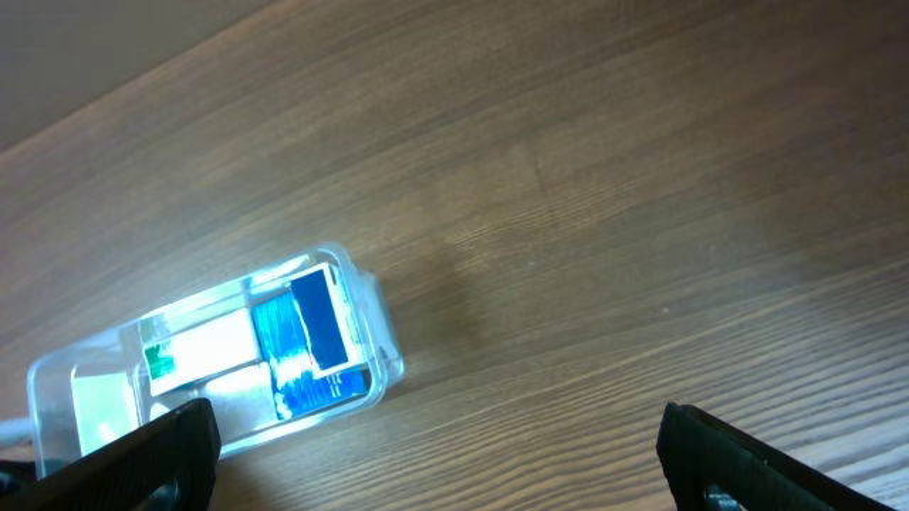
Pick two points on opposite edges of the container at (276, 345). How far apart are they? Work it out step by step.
Real size ≈ 31.4 cm
Edges: (33, 434), (386, 311)
Size in pixels = √((386 − 33)² + (434 − 311)²) = 374 px
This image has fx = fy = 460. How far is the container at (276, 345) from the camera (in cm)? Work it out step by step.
Depth = focal length × real size / size in pixels = 460 × 31.4 / 374 = 38.6 cm
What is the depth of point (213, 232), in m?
0.501
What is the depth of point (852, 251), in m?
0.373
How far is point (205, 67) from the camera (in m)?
0.540
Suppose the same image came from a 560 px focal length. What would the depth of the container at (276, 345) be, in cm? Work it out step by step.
Depth = focal length × real size / size in pixels = 560 × 31.4 / 374 = 47.0 cm
